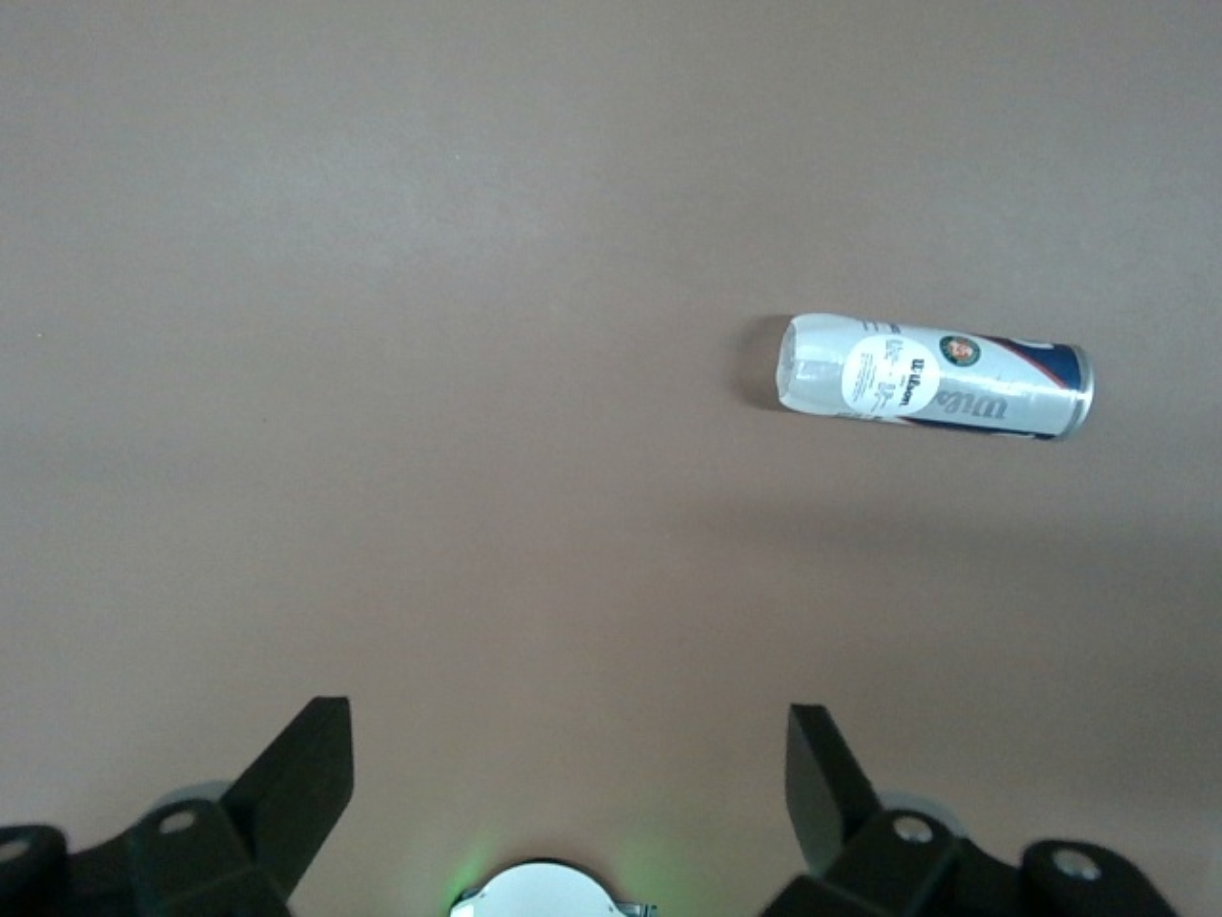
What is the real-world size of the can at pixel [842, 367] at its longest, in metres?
0.223

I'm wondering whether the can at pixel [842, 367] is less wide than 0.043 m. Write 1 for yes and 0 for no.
0

